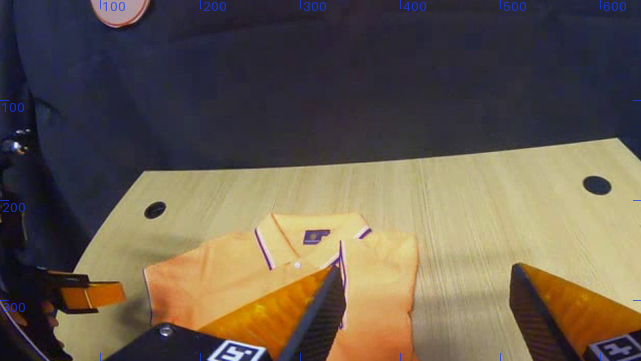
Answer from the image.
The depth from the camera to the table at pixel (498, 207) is 44 cm.
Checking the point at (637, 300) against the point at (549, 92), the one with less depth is the point at (637, 300).
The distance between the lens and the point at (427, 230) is 44 cm.
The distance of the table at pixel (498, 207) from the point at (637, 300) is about 26 cm.
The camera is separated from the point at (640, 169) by 38 cm.
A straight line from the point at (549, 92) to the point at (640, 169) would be 25 cm long.
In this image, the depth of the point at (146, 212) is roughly 62 cm.
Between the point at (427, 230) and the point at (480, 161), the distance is 20 cm.
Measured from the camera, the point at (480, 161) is 53 cm away.
